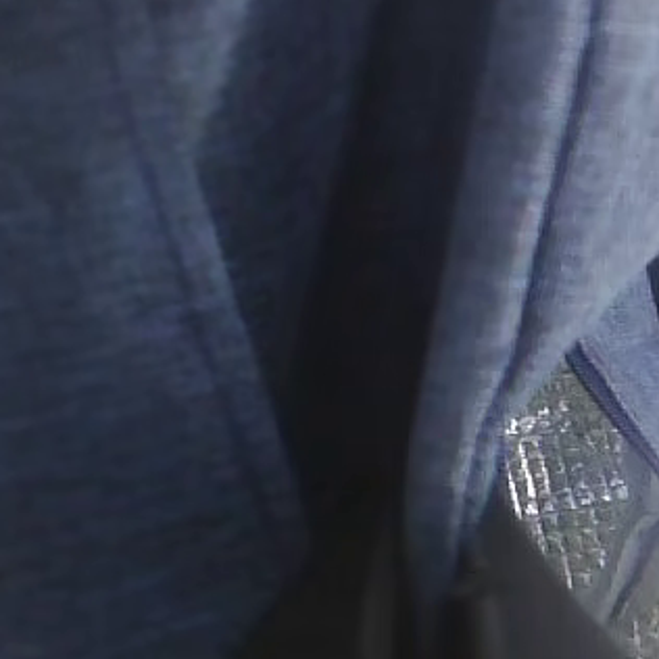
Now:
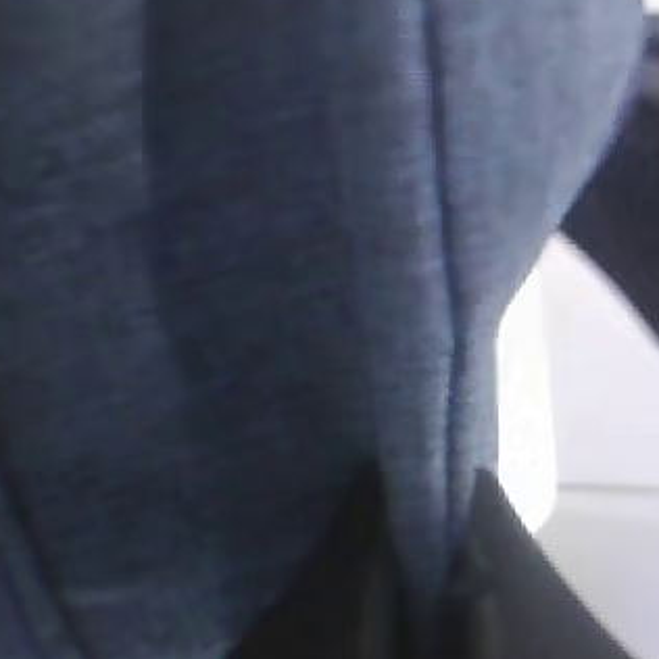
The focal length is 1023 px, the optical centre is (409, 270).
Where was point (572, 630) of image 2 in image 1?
on the gripper
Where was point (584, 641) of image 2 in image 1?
on the gripper
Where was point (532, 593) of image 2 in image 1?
on the gripper
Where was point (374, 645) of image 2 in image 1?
on the gripper
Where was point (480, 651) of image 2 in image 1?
on the gripper
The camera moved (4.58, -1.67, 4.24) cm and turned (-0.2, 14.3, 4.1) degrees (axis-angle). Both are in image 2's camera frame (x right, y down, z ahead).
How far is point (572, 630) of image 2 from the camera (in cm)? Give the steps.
Same point in image 1: it moves with the camera, so can't triangulate
Estimated depth: about 8.3 cm
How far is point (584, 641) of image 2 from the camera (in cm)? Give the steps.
Same point in image 1: it moves with the camera, so can't triangulate
Estimated depth: about 8.2 cm
